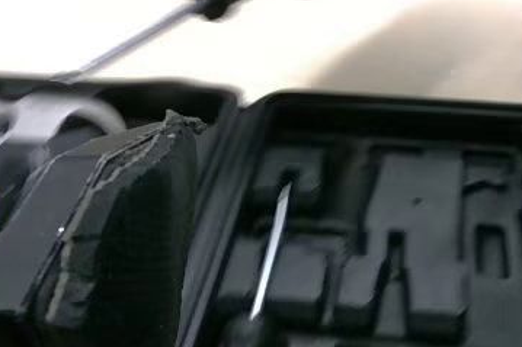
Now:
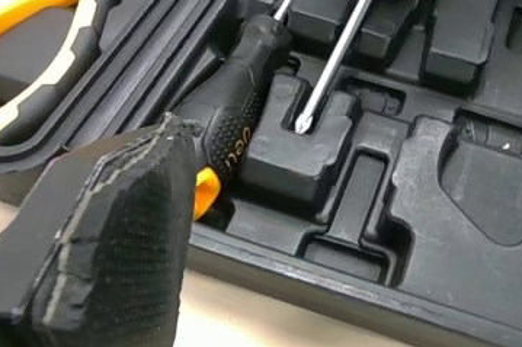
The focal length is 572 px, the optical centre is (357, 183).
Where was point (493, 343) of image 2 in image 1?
out of view
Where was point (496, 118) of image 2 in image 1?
out of view
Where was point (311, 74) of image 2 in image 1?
out of view
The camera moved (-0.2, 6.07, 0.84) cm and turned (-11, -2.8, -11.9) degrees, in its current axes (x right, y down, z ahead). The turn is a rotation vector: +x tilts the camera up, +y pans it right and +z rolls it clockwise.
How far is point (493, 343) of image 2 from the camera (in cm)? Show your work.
In image 1: out of view, so can't triangulate
Depth by eye ≈ 14.9 cm
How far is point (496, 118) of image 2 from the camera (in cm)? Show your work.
In image 1: out of view, so can't triangulate
Depth by eye ≈ 21.8 cm
